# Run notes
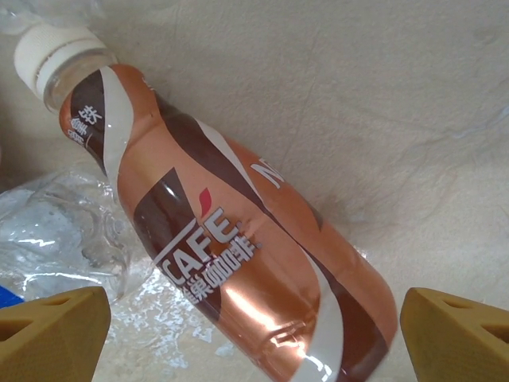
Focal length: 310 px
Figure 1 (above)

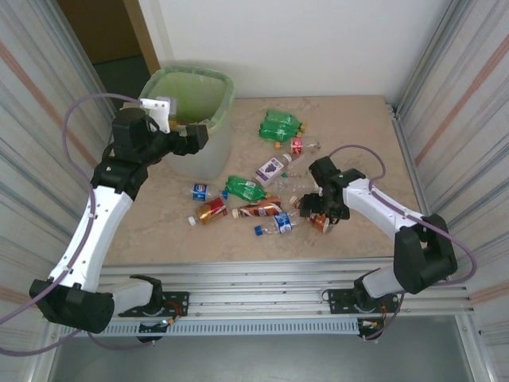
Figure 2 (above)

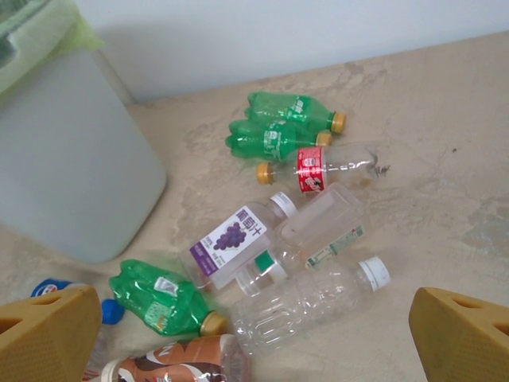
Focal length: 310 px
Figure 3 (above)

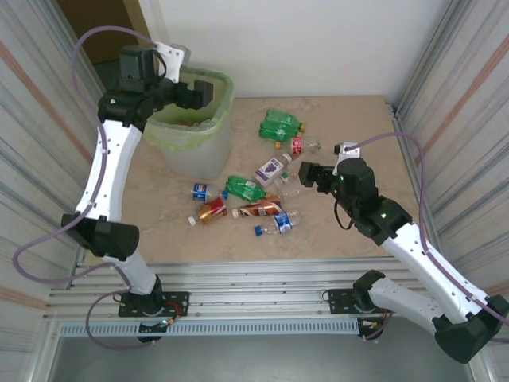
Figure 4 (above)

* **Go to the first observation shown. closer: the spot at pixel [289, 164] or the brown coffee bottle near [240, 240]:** the brown coffee bottle near [240, 240]
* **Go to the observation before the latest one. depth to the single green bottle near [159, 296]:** 37.2 cm
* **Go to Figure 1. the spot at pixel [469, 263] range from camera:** 15.2 cm
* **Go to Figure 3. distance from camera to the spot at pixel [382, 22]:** 54.3 cm
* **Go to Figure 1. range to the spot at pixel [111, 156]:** 10.6 cm
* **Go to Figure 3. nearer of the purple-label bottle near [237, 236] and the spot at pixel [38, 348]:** the spot at pixel [38, 348]
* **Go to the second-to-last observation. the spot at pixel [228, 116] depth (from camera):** 60.7 cm
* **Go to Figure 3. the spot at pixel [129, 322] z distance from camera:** 40.5 cm
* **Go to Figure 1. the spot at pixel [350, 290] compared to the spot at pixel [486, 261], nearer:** the spot at pixel [350, 290]
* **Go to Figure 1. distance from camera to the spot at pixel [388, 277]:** 15.8 cm
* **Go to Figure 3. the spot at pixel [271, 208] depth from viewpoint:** 40.0 cm
